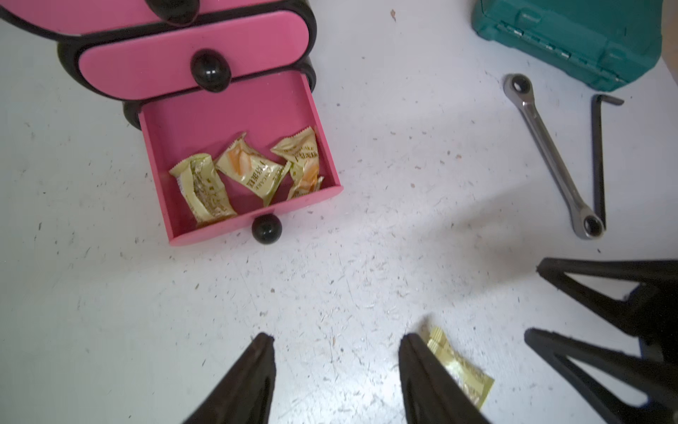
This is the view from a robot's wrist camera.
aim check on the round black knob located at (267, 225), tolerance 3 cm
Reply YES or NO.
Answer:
NO
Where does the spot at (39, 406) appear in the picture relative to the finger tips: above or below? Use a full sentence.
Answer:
In the picture, the spot at (39, 406) is below the finger tips.
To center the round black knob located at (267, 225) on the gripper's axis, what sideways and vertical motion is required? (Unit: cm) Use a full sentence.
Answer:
To center the round black knob located at (267, 225) on the tool axis, the gripper moves 7.1 cm to the left and 3.2 cm down.
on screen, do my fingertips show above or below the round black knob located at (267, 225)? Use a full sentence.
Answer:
In the image, the fingertips are below the round black knob located at (267, 225).
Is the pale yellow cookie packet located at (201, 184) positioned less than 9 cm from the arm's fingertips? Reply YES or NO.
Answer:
NO
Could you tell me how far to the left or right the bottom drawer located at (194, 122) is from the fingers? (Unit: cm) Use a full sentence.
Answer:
The off-center distance of the bottom drawer from the gripper centerline is 16.6 cm to the left.
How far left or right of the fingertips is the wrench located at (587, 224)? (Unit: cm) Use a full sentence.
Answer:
In the left-right direction, the wrench located at (587, 224) is displaced from the claw by 32.2 cm to the right.
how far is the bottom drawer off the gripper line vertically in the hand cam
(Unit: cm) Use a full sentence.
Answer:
Measured in the wrist cam image, the bottom drawer's vertical distance from the end effector's aim line is 5.0 cm up.
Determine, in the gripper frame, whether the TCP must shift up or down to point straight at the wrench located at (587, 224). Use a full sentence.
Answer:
In the tool frame, the vertical direction toward the wrench located at (587, 224) is down.
